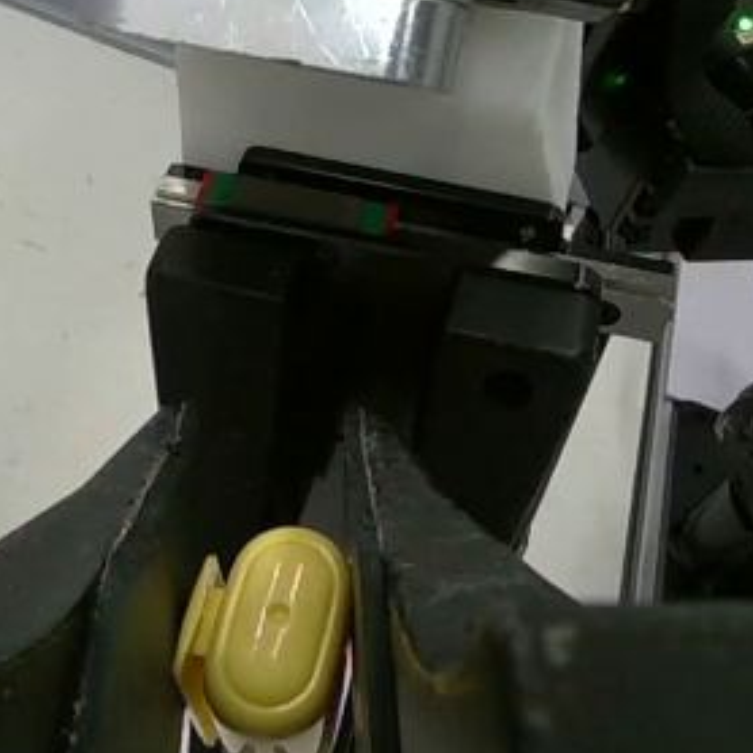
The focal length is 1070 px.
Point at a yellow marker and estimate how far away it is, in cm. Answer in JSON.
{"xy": [264, 635], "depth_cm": 11.2}
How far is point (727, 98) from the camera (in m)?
0.230
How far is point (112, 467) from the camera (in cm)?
11.8
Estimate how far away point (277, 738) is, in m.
0.110
